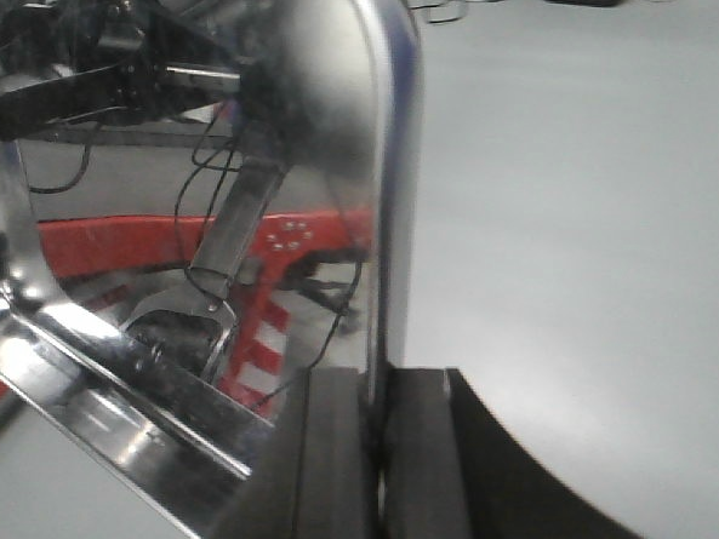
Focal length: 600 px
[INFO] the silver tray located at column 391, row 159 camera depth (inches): 4.2
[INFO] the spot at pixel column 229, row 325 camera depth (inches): 10.4
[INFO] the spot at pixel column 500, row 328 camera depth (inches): 55.5
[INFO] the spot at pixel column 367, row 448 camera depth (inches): 3.9
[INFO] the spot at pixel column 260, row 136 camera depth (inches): 7.3
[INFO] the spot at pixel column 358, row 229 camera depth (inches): 5.3
